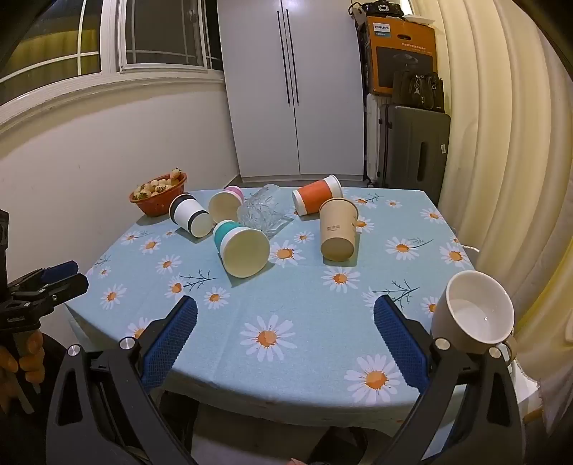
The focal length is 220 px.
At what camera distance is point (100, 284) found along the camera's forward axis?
1.093 ft

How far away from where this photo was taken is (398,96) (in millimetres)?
903

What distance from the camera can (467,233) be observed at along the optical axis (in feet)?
2.864

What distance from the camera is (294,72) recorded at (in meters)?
1.236

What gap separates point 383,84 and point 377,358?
138.1 centimetres

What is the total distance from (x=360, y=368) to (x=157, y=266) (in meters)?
0.378

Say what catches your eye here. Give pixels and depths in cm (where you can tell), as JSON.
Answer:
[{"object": "teal cup", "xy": [241, 249], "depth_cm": 30.7}, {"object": "beige mug", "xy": [472, 311]}]

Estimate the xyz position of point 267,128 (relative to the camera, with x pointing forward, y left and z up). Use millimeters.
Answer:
(1538, 128, 835)

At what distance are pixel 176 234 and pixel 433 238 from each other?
21.30 inches

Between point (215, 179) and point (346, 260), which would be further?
point (215, 179)

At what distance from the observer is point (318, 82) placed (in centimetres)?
125.5

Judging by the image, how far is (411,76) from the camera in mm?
768

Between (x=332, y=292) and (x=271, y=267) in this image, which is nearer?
(x=332, y=292)

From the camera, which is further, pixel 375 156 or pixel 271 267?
pixel 375 156

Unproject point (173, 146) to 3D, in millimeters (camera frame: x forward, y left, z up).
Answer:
(1013, 601, 499)

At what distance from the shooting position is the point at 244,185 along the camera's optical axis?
1.802 metres

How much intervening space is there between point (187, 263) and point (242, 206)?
148 millimetres

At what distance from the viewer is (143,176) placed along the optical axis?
0.833m
